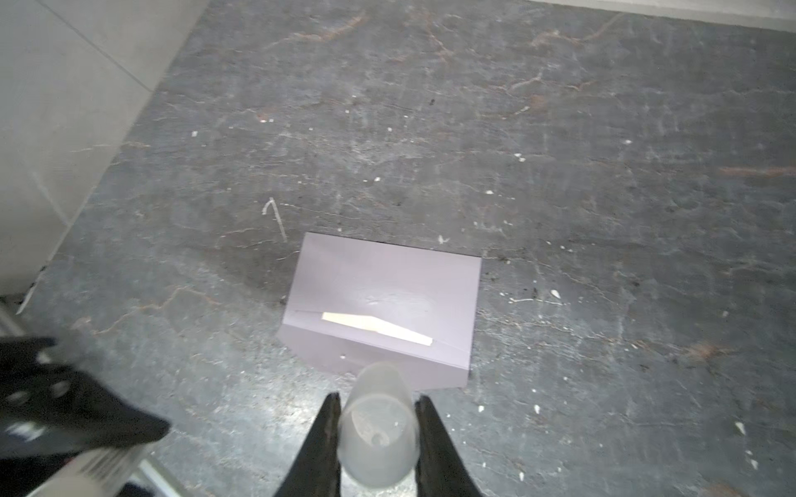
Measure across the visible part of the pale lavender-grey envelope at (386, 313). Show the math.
Physical span ≈ 21.9 cm
Opposite edges: (288, 299), (473, 327)
Apparent span = √((473 − 288)² + (327 − 299)²) = 187 px
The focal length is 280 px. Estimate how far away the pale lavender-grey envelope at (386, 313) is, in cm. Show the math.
Distance = focal length × physical span ÷ apparent span = 280 × 21.9 ÷ 187 = 32.8 cm
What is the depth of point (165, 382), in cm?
36.1
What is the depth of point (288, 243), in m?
0.369
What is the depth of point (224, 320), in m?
0.363
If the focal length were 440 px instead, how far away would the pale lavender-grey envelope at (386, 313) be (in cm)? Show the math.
Distance = focal length × physical span ÷ apparent span = 440 × 21.9 ÷ 187 = 51.5 cm
